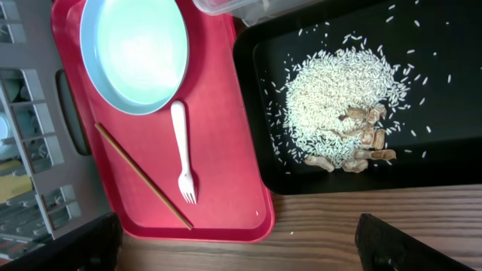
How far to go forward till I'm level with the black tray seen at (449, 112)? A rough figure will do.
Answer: about 152 mm
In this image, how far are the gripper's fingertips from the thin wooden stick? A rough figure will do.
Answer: about 388 mm
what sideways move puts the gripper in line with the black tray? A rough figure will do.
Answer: right 203 mm
